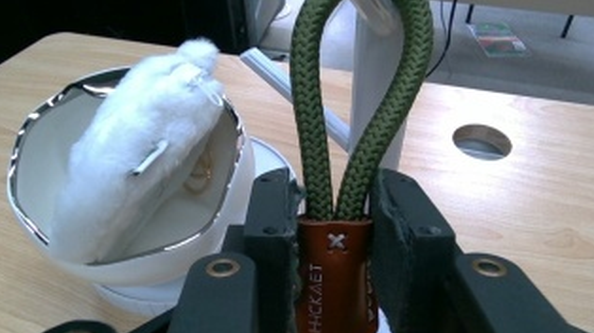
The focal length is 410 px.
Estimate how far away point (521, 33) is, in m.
1.838
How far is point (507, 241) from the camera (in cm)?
28.7
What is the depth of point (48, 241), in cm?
20.2
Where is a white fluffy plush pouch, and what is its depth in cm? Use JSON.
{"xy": [135, 152], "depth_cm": 17.0}
